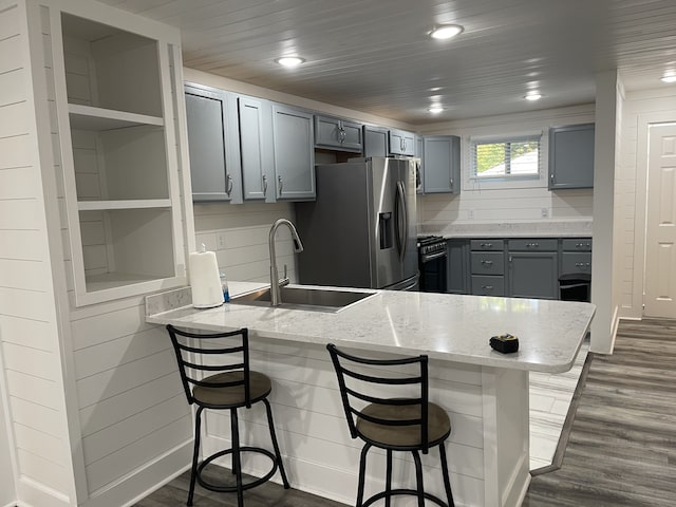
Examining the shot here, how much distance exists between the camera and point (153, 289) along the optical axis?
8.43 ft

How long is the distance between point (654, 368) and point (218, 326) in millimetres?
3546

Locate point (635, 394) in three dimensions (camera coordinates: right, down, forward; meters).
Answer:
(2.06, 0.98, 3.55)

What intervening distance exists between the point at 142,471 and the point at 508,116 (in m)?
5.40

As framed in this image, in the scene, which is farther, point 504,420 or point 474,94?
point 474,94

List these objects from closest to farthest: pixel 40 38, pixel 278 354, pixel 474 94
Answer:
pixel 40 38 < pixel 278 354 < pixel 474 94

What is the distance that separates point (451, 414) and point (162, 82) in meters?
2.07

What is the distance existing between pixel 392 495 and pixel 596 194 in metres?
3.20

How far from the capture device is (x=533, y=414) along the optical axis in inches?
131

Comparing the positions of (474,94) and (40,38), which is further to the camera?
(474,94)

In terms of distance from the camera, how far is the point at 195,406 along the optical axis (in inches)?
112

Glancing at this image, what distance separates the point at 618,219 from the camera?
4711 millimetres

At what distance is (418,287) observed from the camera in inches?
205

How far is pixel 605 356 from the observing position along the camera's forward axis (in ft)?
14.3

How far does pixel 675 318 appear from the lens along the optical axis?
5375 mm

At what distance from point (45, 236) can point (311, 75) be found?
2249mm

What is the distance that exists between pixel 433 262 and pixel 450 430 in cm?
385

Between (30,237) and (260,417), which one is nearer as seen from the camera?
(30,237)

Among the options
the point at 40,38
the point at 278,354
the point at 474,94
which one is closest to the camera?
the point at 40,38

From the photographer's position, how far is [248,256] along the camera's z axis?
161 inches

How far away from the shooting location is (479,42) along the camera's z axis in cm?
303

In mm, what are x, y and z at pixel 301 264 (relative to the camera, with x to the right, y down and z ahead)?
(-313, 95, 4402)

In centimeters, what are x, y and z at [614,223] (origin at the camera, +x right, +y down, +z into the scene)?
(230, -25, 426)
